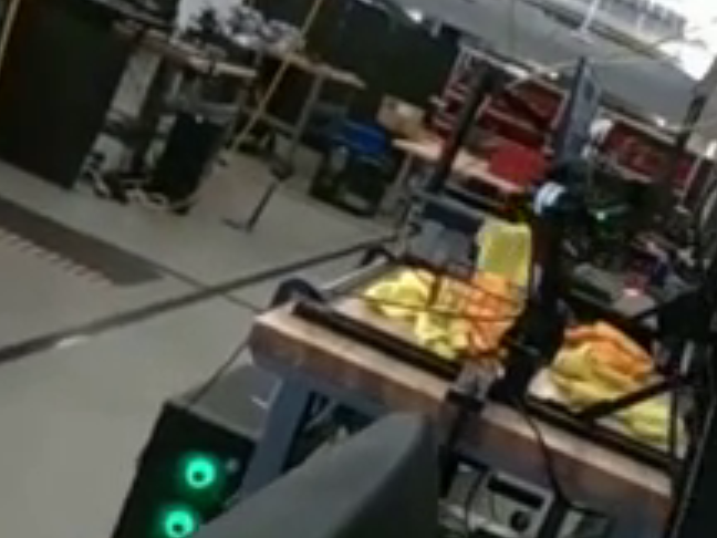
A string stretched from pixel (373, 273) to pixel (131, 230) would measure 3.33 metres.
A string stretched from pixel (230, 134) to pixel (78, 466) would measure 3.13 metres.
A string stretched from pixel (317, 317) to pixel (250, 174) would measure 4.29 metres.
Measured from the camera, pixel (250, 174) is 6.13 metres away.
